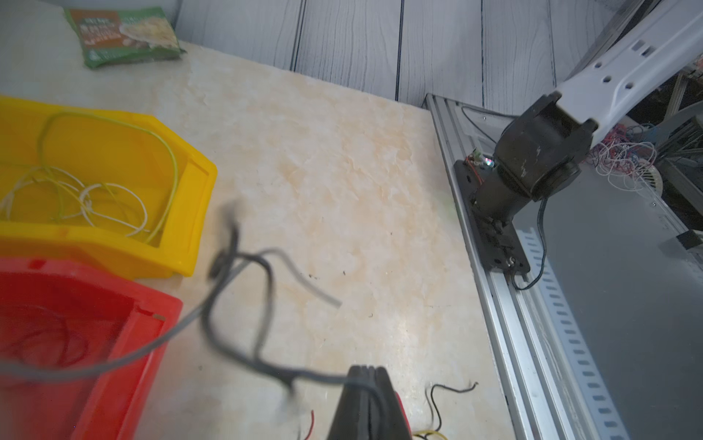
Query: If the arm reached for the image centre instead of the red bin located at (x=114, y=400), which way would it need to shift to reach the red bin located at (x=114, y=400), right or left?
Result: left
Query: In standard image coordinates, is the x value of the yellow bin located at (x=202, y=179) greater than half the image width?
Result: no
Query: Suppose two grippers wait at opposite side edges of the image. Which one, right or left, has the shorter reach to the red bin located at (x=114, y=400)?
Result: left
